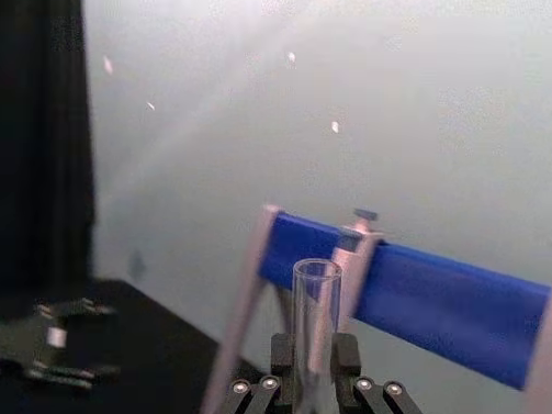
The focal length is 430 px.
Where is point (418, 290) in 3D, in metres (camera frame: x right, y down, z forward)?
(0.109, 0.064, 0.324)

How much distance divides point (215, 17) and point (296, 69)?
19.7cm

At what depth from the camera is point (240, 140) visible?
2.110 ft

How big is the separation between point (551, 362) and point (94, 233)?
1.000m

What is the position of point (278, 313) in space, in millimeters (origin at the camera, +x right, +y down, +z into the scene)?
(3, 152, 614)

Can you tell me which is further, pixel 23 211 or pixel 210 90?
pixel 23 211

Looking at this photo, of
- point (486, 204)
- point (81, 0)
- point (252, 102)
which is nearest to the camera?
point (486, 204)

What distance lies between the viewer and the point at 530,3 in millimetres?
356

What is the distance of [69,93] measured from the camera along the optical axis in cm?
97.7

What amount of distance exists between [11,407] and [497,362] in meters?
0.540

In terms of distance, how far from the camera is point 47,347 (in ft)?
1.362

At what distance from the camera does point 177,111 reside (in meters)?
0.756

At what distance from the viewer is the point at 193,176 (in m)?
0.738

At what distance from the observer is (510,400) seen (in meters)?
0.389

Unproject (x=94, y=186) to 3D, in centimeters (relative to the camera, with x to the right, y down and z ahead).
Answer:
(-42.5, -4.9, 103.2)

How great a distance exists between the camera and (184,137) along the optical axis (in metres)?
0.747

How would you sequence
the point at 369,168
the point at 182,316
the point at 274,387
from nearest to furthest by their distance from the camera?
1. the point at 274,387
2. the point at 369,168
3. the point at 182,316

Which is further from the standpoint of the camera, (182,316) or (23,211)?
(23,211)

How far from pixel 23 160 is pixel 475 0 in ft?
3.076

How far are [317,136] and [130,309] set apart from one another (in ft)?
1.666

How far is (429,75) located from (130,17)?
2.125ft

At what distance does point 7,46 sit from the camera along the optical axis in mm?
911

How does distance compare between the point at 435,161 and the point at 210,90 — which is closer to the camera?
the point at 435,161
